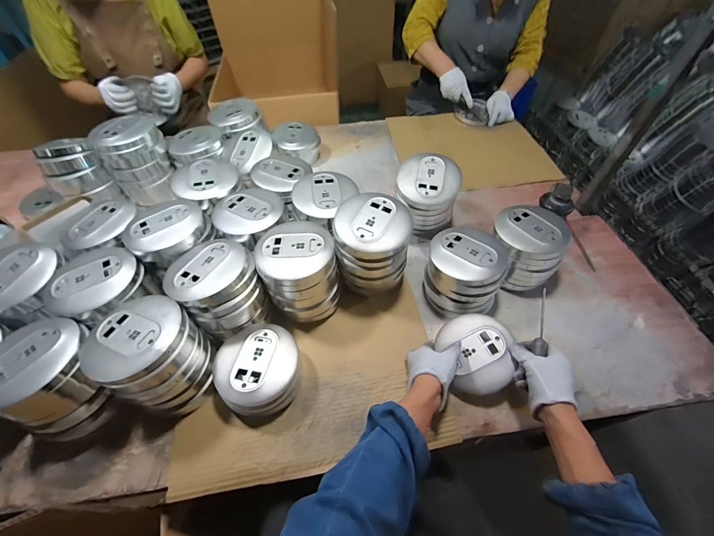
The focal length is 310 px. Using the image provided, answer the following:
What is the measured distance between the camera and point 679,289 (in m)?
1.016

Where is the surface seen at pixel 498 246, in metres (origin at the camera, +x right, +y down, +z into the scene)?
(0.257, -0.040, 0.566)

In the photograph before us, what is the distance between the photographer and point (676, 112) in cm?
113.1

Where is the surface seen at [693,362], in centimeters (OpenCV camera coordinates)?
(60.6, 17.0, 56.2)

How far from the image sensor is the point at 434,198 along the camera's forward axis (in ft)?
2.111

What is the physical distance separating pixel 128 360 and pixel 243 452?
8.67 inches

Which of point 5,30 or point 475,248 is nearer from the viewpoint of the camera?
point 475,248

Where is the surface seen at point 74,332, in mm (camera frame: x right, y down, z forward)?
(-417, 94, 460)

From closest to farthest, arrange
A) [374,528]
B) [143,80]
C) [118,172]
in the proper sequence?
[374,528], [118,172], [143,80]

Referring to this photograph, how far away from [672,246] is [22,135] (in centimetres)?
248.5

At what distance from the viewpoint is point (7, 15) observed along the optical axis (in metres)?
1.397

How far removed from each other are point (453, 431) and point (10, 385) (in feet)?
2.044

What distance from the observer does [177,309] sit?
47.4cm

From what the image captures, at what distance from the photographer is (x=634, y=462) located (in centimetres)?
117.0

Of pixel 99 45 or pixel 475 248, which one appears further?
pixel 99 45

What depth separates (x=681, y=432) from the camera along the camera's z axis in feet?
3.706

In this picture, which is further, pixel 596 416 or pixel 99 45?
pixel 99 45

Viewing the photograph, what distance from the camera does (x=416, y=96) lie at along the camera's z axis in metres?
1.297

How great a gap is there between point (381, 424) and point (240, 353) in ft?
0.850

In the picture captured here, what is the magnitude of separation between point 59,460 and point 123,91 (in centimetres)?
96.2

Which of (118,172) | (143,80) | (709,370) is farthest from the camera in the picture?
(143,80)

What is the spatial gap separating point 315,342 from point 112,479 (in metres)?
0.360

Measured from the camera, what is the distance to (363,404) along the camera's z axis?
52.5cm
